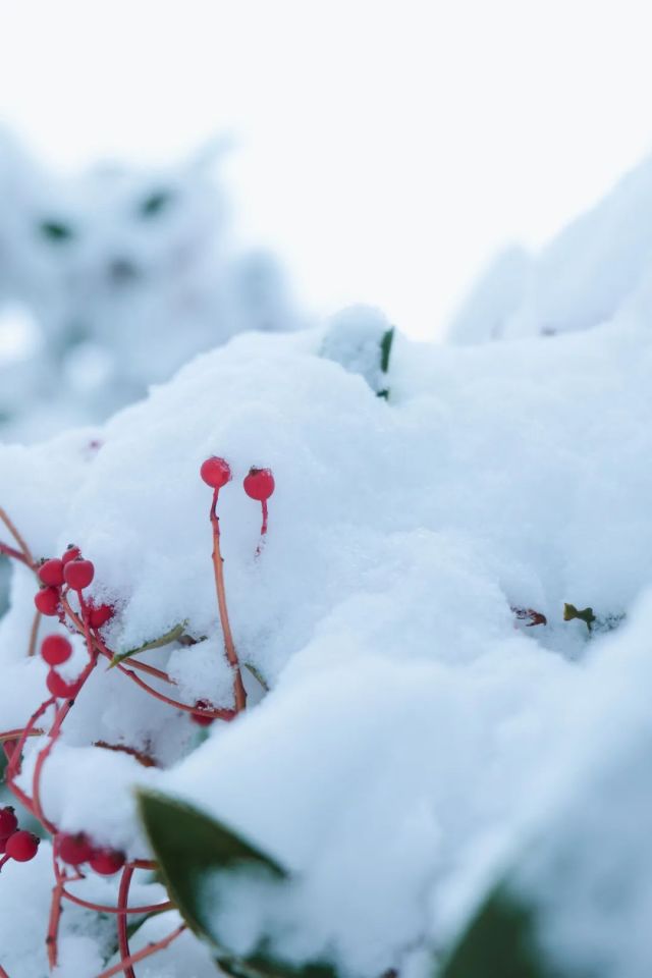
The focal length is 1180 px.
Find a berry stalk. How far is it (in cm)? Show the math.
Position in the image: (224, 610)
Edge pixels: (214, 490), (238, 712)
Size in pixels = √((238 - 214)² + (712 - 490)²) = 223 px
Physical size ≈ 6.2 cm
Distance from the camera = focal length × physical size / size in pixels = 1180 × 6.2 / 223 = 32.8 cm
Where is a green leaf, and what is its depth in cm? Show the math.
Position in the image: (196, 852)
Edge pixels: (139, 797), (279, 880)
Size in pixels = √((279 - 139)² + (880 - 797)²) = 163 px
Physical size ≈ 3.5 cm
Distance from the camera = focal length × physical size / size in pixels = 1180 × 3.5 / 163 = 25.3 cm
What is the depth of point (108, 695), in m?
0.369
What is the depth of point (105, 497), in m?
0.373
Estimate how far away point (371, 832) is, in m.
0.256
